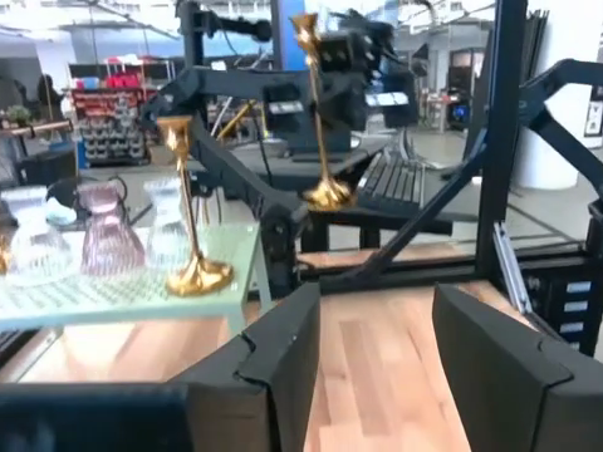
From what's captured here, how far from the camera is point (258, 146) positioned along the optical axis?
124.4 centimetres

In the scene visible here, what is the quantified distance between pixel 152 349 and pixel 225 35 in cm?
82.9

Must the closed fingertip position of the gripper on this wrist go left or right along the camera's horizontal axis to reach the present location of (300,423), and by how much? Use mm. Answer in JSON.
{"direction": "left", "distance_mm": 21}

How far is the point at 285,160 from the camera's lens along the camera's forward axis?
3.586ft

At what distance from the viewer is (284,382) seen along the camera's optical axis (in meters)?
0.067

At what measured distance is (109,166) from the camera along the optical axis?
16.948ft

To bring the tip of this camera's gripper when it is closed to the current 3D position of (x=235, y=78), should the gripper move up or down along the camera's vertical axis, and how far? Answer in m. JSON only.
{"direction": "up", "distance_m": 0.235}

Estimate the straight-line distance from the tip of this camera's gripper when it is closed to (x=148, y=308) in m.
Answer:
0.317

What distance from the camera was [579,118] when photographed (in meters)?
3.576

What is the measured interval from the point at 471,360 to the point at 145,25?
17.377 ft

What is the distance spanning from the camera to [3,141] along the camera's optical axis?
12.731 ft

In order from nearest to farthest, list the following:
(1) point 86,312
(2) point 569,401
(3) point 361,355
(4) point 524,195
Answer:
(2) point 569,401, (1) point 86,312, (3) point 361,355, (4) point 524,195

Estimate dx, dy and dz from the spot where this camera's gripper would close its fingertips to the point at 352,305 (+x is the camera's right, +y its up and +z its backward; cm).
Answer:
(6.2, -10.7, -53.8)

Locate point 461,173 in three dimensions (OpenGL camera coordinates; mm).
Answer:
(253, 82, -621)

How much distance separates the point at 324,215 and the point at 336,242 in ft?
0.273

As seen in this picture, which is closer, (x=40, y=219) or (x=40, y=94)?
(x=40, y=219)

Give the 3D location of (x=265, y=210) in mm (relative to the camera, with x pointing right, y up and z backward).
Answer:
(-53, 24, -631)

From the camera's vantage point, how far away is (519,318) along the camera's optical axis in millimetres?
575

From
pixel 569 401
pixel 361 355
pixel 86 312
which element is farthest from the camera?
pixel 361 355

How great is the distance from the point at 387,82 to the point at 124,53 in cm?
492.3

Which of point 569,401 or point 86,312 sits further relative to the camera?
point 86,312

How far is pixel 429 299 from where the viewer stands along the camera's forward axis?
2.118 ft

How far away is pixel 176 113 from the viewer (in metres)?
0.661

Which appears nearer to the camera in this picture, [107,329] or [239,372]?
[239,372]

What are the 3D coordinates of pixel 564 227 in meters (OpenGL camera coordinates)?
(2.094, -0.014, -3.032)

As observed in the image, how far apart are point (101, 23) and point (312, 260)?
4.847 metres

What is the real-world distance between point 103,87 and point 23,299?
15.946 ft
